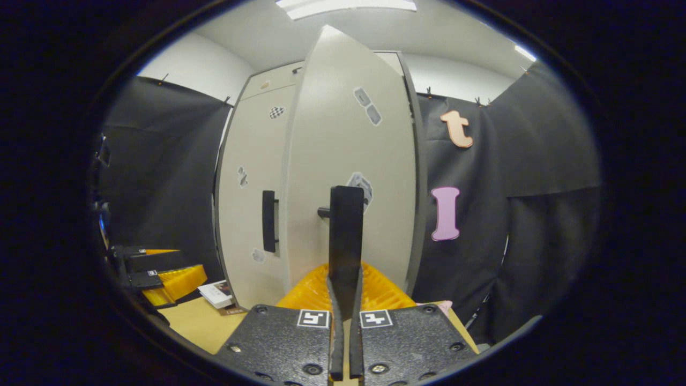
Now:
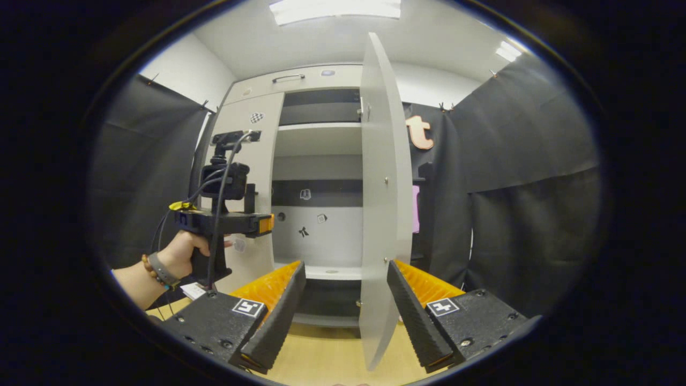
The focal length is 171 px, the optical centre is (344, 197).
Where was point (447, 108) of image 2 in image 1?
[484, 104]
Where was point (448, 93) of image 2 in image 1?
[484, 88]
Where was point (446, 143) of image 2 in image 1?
[485, 142]
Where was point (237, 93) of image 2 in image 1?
[255, 87]
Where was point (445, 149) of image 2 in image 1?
[484, 148]
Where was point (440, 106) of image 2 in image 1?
[477, 101]
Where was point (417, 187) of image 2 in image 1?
[455, 189]
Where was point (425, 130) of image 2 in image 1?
[464, 126]
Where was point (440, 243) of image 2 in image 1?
[473, 251]
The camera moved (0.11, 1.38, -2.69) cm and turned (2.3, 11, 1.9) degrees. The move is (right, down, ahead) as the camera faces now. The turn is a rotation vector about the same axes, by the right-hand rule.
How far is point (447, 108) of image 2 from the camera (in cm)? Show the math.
Match in image 1: (484, 104)
Lens distortion: too large to triangulate
Depth ~ 41.7 cm
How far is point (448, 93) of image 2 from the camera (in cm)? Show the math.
Match in image 1: (484, 88)
Lens distortion: too large to triangulate
Depth ~ 44.0 cm
